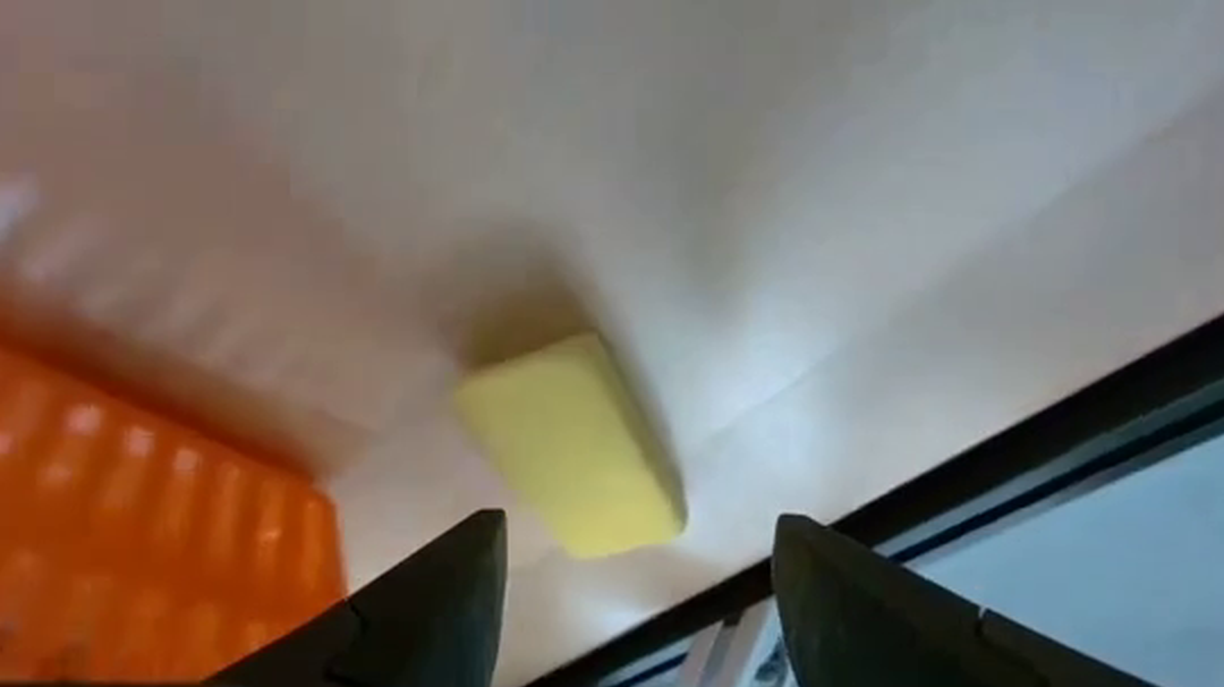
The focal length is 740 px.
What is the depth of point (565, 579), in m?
0.177
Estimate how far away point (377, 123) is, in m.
0.086
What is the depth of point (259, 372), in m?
0.116
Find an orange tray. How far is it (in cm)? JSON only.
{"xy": [75, 545], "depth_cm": 9.0}
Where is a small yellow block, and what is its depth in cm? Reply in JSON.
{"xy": [549, 411], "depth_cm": 11.1}
